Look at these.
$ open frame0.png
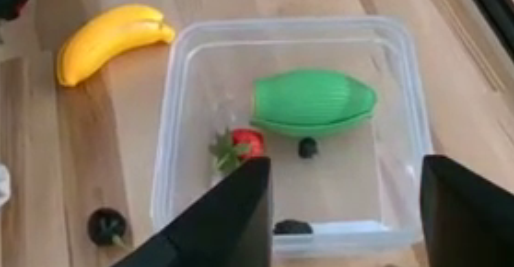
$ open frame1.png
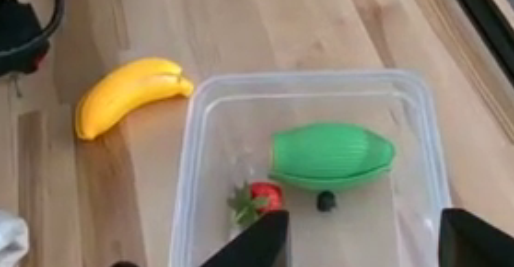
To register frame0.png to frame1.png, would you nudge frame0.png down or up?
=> Down
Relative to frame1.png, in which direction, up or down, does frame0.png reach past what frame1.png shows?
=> Down
